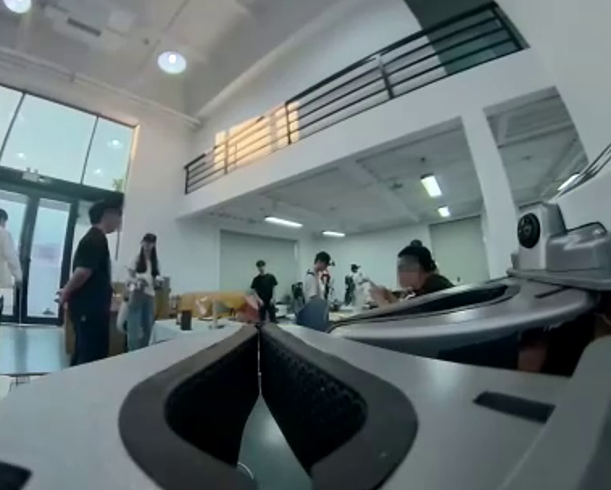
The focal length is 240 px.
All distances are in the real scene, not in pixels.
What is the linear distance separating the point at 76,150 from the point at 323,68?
478.4 centimetres

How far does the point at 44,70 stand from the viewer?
6.789 ft

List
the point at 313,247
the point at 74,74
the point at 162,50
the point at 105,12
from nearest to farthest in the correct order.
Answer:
1. the point at 105,12
2. the point at 74,74
3. the point at 162,50
4. the point at 313,247

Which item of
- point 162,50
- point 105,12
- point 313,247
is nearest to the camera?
point 105,12

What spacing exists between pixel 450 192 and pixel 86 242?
226.86 inches

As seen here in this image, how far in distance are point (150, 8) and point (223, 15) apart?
4.675 ft

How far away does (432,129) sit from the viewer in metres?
2.21

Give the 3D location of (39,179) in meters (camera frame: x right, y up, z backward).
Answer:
(-4.622, 0.983, -2.615)

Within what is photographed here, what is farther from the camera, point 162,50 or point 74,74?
point 162,50

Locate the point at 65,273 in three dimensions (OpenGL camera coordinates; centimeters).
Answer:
(-414.0, -69.0, -306.1)

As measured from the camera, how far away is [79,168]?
10.610 ft

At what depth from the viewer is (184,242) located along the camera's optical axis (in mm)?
4812

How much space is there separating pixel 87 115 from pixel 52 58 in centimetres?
137.7

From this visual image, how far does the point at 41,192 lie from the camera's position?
2672mm

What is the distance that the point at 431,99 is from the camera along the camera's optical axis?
210.9 centimetres

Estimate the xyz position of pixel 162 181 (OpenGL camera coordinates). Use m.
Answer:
(-3.032, 1.312, -4.463)

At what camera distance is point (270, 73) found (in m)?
3.64

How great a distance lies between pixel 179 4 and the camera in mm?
2705

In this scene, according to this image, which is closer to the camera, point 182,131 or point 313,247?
point 182,131

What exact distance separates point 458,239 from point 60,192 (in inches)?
360.89

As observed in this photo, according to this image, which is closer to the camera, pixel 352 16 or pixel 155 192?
pixel 352 16

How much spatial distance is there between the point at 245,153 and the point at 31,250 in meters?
4.18

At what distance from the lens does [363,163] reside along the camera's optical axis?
340.1 centimetres
